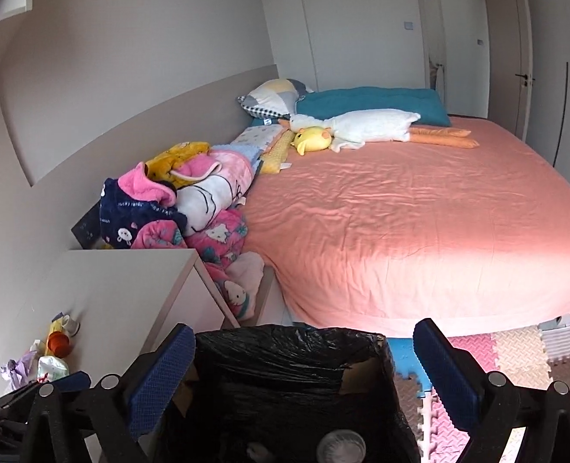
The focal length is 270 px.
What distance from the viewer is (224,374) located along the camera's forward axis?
43.5cm

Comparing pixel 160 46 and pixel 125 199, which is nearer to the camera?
pixel 125 199

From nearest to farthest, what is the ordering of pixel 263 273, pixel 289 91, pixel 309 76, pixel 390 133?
pixel 263 273
pixel 390 133
pixel 289 91
pixel 309 76

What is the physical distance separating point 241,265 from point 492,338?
40.87 inches

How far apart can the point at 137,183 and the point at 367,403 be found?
2.433 feet

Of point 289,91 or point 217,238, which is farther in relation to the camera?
point 289,91

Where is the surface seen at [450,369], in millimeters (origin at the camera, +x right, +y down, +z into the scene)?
(55, 46, 67)

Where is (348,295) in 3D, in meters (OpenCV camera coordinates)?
(0.200, 0.202, 0.807)

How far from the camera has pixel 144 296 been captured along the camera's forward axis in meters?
0.37

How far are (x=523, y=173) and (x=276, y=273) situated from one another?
1227mm

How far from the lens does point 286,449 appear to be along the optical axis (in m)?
0.37

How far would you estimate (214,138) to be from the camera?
1380mm

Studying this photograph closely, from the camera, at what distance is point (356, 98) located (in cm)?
156.2

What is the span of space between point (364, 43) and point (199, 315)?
108.13 inches

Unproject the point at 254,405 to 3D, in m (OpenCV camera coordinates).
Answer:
(-0.065, 0.336, 0.436)

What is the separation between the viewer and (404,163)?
1105mm

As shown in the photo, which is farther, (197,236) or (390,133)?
(390,133)

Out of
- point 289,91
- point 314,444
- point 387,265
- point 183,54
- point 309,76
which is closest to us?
point 314,444

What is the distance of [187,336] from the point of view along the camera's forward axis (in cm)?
10.0

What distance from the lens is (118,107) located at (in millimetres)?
730

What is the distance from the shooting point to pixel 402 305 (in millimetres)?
771

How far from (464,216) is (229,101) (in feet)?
4.76
